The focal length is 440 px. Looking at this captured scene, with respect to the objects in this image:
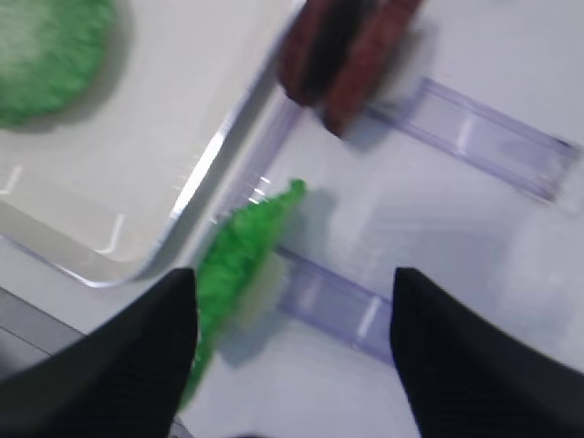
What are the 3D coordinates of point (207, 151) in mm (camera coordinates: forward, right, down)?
(267, -52, -32)

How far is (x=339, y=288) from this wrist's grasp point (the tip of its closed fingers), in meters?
0.145

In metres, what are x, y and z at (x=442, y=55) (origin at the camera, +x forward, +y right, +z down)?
(0.257, 0.084, -0.086)

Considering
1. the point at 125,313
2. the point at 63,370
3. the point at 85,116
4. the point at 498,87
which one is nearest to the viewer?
the point at 63,370

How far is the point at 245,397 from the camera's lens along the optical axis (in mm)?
268

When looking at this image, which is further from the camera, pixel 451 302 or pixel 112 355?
pixel 451 302

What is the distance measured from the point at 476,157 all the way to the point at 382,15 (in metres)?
0.122

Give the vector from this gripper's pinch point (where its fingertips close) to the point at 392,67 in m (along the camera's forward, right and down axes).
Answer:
(0.093, 0.048, -0.091)

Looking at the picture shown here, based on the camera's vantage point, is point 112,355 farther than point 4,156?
No

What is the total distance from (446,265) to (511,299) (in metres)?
0.041

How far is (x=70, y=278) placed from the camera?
10.86 inches

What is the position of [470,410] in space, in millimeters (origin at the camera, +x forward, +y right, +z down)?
(74, 29, 34)

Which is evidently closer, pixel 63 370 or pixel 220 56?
pixel 63 370

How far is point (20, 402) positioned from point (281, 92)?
0.230 meters

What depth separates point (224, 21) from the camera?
270mm

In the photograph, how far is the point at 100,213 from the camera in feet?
0.893

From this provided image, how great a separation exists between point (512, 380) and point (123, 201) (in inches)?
9.72

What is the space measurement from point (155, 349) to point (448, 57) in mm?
232

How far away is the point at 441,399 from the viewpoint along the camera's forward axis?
8.8cm

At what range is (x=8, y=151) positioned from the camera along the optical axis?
277 mm

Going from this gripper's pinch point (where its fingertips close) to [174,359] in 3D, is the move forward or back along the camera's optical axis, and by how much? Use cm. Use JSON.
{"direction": "back", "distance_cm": 1.9}

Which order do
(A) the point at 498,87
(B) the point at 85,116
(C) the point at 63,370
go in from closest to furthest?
(C) the point at 63,370 < (A) the point at 498,87 < (B) the point at 85,116

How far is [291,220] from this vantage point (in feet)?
0.869

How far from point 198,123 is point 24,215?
0.120m

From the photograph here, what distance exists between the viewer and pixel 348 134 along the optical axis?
0.861 feet

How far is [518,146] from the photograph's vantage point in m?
0.254

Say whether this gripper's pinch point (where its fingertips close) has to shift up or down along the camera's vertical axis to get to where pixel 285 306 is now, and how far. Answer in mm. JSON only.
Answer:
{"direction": "down", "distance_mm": 35}
